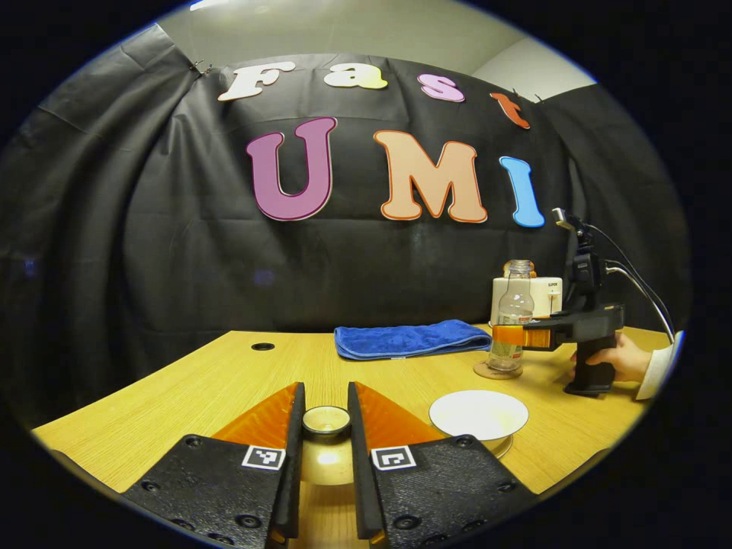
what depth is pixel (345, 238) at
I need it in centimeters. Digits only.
61
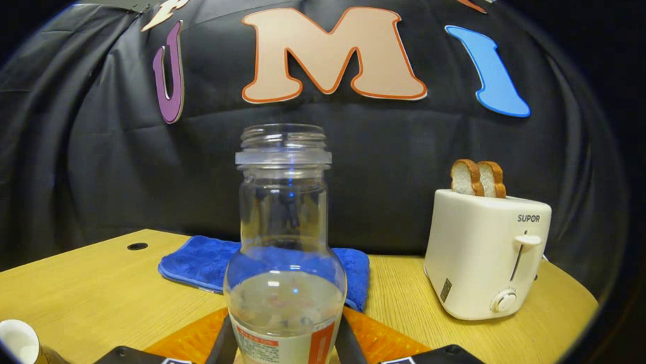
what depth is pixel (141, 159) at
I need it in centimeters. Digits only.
51
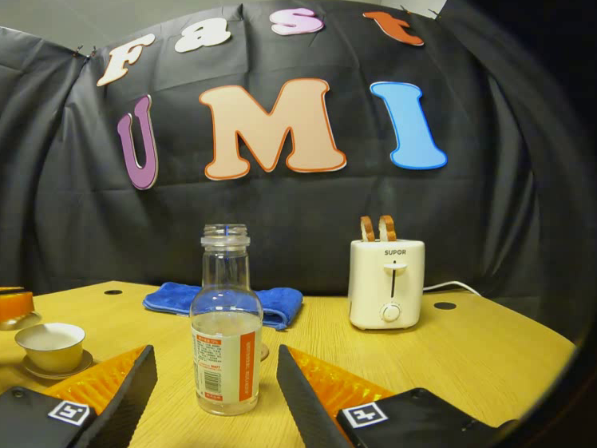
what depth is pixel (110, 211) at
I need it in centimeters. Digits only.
70
